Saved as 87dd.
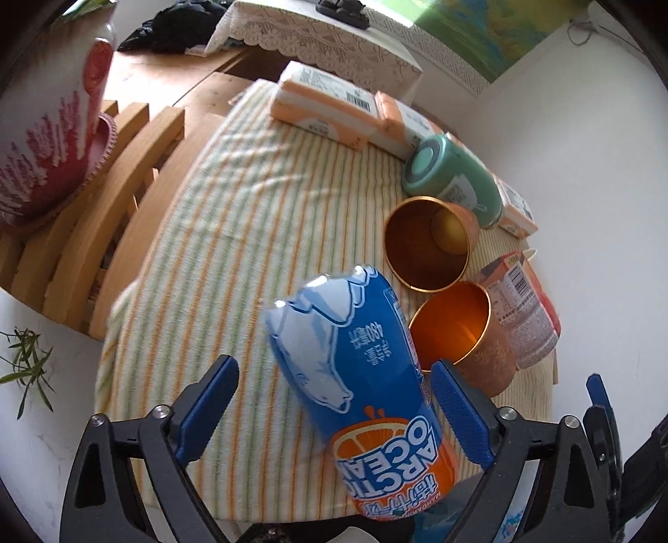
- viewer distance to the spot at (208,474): 4.0 inches
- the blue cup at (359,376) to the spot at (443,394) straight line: 1.5 inches
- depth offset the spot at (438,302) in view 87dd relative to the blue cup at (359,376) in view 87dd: 3.9 inches
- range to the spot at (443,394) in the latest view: 3.8 inches
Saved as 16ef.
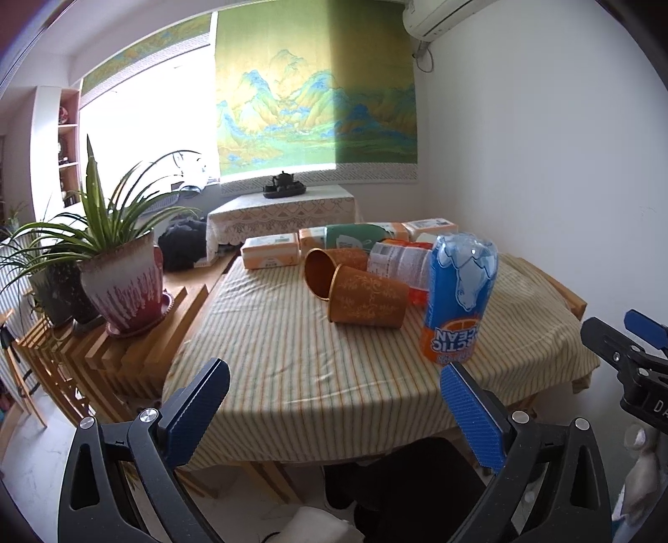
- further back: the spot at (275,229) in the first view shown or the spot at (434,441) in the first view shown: the spot at (275,229) in the first view shown
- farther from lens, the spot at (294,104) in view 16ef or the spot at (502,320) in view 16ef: the spot at (294,104) in view 16ef
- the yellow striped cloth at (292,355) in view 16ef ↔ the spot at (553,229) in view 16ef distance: 44.5 inches
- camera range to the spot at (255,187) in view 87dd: 7.3 inches
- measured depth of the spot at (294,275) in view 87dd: 6.9 inches
